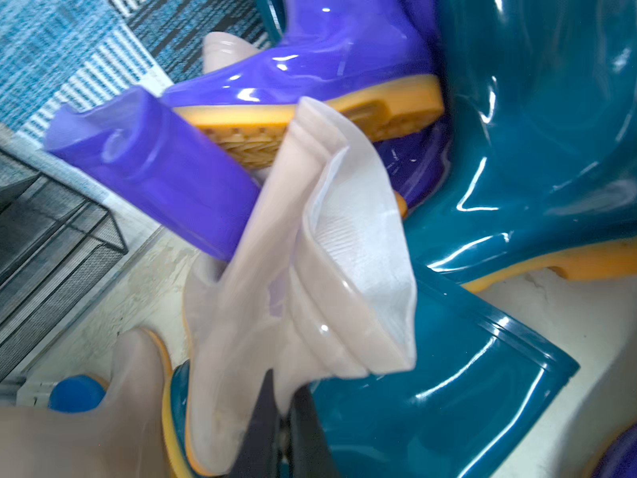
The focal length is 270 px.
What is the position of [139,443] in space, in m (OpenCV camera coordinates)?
(-0.183, 0.195, 0.258)

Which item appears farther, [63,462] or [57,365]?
[57,365]

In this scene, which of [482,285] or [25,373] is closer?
[482,285]

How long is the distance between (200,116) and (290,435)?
167mm

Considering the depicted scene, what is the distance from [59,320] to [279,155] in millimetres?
630

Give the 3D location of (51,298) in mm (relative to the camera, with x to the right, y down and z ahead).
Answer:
(-502, 105, 449)

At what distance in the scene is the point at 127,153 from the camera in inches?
4.71

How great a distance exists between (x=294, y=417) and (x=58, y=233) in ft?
1.847

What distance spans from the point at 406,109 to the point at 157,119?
0.186 metres

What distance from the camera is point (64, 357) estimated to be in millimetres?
457

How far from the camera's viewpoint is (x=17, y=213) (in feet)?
1.209

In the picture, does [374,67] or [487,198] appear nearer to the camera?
[374,67]

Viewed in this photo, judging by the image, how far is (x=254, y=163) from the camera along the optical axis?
8.56 inches

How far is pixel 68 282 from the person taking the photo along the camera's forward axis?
0.455 m

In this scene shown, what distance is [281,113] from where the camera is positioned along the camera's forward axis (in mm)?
177

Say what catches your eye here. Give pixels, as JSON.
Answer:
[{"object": "teal boot", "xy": [435, 393]}]

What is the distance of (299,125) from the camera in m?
0.126

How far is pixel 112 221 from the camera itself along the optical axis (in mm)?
455
